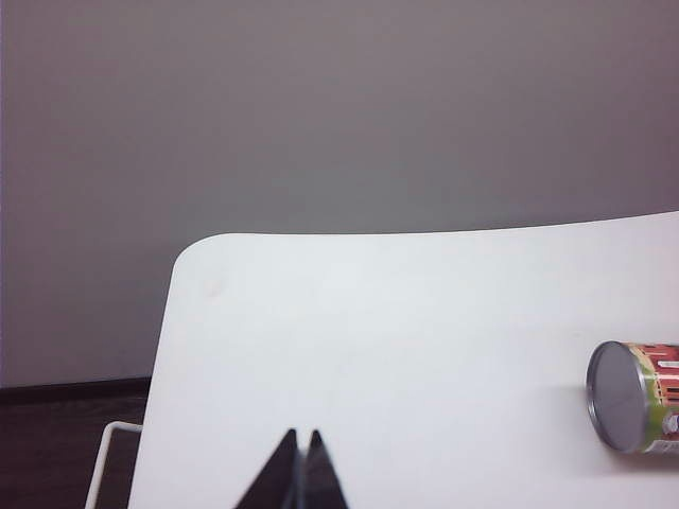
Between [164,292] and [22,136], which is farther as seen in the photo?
[164,292]

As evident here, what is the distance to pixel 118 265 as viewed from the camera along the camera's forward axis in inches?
34.87

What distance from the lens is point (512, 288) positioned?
1.425ft

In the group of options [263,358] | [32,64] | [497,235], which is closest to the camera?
[263,358]

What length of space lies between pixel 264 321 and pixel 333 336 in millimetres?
59

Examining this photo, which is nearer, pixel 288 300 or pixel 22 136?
pixel 288 300

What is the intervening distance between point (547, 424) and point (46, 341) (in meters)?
1.01

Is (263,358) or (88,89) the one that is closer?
(263,358)

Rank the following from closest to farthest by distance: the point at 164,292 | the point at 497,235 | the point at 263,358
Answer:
the point at 263,358, the point at 497,235, the point at 164,292

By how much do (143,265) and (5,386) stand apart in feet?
1.62

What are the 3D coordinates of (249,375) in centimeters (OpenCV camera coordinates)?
(-7.2, 8.8, 35.2)

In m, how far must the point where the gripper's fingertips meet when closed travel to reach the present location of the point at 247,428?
0.24

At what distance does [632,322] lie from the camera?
0.40m

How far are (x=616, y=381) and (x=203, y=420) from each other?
0.27 m

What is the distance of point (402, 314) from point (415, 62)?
0.45 meters

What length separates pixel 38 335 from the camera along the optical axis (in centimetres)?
98.4

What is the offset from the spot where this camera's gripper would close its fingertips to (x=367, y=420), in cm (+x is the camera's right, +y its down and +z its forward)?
(2.2, 7.3, 23.1)

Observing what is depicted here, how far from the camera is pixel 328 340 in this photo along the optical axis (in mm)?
381

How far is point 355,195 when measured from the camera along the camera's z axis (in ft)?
2.78

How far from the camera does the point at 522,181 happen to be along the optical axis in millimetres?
867

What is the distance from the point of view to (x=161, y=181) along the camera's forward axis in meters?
0.78

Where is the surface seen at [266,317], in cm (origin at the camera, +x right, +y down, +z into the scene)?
(-6.8, 5.1, 39.8)

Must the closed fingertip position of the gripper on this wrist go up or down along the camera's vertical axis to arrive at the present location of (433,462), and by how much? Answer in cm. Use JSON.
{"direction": "down", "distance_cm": 9.2}

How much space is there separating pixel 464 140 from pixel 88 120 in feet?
1.89

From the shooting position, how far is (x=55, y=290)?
0.91m

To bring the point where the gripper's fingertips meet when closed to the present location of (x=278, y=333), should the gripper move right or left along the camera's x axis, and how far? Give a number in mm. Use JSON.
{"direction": "left", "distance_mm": 47}

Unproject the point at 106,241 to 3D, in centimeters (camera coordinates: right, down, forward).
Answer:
(-42.4, -2.6, 84.8)
